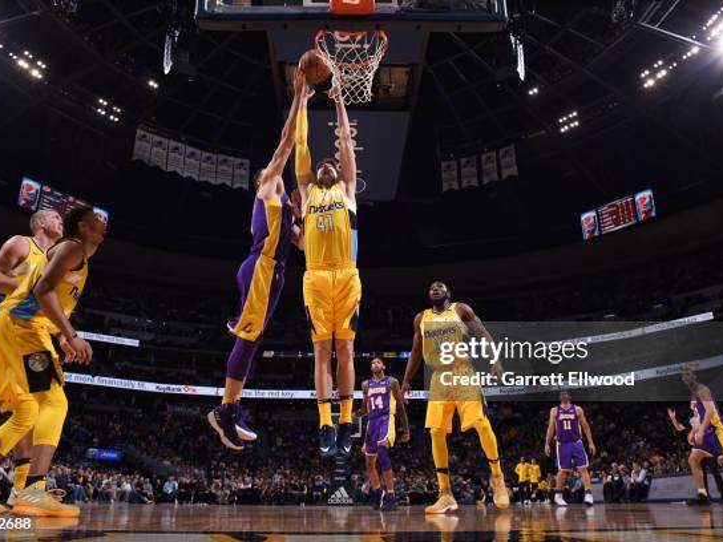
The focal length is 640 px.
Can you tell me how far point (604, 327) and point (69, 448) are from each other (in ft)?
74.4

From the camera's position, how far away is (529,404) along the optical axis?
2987 centimetres

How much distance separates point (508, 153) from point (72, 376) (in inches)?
784

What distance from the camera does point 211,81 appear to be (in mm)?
21433

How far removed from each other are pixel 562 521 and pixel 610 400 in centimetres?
2577

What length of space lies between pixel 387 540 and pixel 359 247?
92.8 feet

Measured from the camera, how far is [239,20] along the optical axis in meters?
6.68

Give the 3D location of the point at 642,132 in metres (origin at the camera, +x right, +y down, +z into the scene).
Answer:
(10.40, -5.14, 23.71)

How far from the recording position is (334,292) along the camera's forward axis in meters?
5.13

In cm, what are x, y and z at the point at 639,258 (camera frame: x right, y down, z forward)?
(1223, -56, 2815)

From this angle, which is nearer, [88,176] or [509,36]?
[509,36]

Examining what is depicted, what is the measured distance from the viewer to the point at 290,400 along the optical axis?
32256 mm

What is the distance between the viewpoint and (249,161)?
84.8ft

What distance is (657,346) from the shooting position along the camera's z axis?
87.1 feet

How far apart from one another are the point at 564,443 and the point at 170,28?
498 inches

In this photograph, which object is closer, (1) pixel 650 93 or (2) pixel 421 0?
(2) pixel 421 0

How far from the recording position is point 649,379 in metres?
26.3

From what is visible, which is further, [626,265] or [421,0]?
[626,265]

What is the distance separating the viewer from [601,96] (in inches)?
879

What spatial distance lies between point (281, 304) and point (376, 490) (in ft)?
75.7

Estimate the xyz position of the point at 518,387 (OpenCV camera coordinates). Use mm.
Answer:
(7104, 5249, 28827)

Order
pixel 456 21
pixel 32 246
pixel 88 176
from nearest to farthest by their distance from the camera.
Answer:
pixel 32 246 → pixel 456 21 → pixel 88 176

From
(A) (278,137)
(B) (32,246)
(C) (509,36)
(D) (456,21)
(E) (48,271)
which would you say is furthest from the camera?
(A) (278,137)
